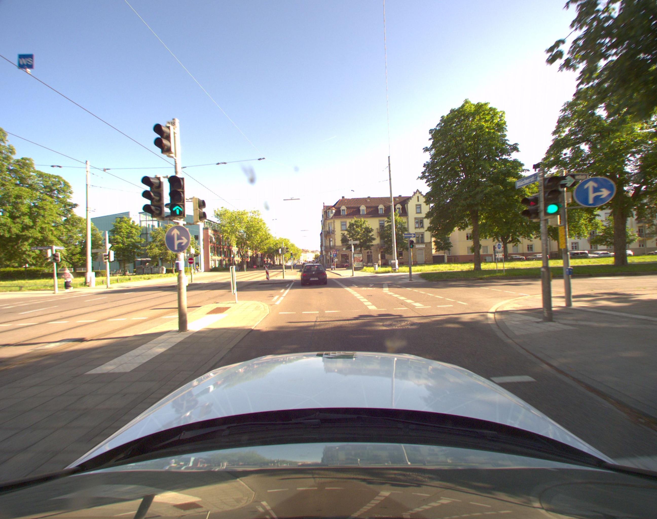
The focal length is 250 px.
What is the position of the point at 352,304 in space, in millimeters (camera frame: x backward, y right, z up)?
(-8509, 687, -1578)

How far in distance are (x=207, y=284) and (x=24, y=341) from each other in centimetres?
1599

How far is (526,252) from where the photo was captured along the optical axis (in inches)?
2269

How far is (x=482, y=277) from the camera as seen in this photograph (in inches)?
637

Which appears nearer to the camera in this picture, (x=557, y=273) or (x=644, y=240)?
(x=557, y=273)

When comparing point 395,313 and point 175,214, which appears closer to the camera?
point 395,313

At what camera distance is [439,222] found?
721 inches

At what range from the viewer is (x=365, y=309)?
7587 millimetres

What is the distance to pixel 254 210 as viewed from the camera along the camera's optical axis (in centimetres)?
7021

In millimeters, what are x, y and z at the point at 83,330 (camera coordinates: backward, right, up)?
(-5982, -6087, -1737)

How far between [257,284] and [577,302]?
16.9m

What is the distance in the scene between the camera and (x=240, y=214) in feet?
217

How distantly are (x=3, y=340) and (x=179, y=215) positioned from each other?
201 feet

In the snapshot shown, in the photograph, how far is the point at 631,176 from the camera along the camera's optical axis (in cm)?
1767

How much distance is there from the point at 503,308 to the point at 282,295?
8.35 metres

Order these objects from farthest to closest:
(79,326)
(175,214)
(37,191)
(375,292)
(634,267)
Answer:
1. (175,214)
2. (37,191)
3. (634,267)
4. (375,292)
5. (79,326)

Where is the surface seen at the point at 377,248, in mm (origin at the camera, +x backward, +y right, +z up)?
(-57406, 10301, 2147)

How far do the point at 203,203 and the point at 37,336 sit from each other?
495 cm

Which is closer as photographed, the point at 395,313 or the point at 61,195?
the point at 395,313

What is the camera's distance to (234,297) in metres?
11.0

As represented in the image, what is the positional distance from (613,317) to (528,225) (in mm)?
44470

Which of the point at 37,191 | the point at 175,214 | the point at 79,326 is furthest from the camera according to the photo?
the point at 175,214

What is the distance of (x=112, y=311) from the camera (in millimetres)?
8641
